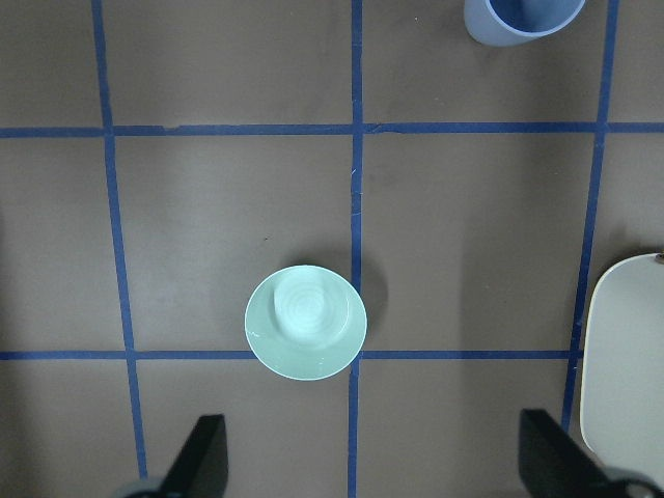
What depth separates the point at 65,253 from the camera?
1.648ft

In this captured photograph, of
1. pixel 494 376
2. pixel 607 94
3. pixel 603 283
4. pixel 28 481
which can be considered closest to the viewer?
pixel 607 94

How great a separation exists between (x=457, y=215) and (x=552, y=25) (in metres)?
0.186

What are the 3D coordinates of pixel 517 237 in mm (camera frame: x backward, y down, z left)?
(-493, -12, -187)

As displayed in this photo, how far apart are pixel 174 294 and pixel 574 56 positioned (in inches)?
18.13

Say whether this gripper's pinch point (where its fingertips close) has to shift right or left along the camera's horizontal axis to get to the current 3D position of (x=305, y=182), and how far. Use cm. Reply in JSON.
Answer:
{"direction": "left", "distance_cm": 4.0}

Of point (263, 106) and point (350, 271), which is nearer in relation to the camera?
point (263, 106)

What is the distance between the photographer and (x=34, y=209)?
1.615 ft

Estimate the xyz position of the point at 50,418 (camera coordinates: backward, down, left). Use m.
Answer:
(-0.546, 0.193, 0.323)

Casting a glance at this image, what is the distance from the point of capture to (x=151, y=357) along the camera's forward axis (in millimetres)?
528

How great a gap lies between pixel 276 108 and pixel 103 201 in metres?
0.200

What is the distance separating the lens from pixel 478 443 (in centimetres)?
54.7

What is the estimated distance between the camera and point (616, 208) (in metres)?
0.485

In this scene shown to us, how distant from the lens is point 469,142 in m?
0.473

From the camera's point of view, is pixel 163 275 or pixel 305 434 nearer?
pixel 163 275

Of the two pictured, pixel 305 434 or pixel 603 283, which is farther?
pixel 305 434

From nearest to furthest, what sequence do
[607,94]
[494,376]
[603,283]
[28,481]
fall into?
1. [607,94]
2. [603,283]
3. [494,376]
4. [28,481]

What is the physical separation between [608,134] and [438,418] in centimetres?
34.5

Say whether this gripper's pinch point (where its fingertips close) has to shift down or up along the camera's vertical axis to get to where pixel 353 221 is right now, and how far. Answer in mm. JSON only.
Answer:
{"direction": "up", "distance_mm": 86}

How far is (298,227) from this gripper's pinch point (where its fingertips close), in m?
0.346

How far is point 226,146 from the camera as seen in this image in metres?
0.476

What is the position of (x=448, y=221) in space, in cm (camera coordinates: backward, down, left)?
(-49.0, -2.8, -11.6)

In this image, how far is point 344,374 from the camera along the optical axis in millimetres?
528

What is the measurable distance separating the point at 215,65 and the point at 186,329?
0.272 metres

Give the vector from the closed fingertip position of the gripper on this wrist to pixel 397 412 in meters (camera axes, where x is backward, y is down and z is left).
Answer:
(-0.379, 0.125, -0.059)

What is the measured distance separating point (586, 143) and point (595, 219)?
0.077 m

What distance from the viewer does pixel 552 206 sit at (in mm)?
486
